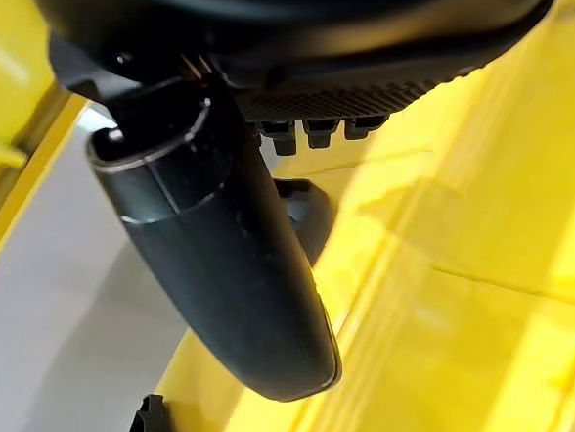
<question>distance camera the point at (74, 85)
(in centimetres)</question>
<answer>5.7</answer>
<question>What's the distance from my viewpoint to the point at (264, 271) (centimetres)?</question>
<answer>6.7</answer>
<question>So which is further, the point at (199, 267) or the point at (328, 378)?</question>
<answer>point at (328, 378)</answer>
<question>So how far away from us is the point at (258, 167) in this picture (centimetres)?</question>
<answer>6.3</answer>
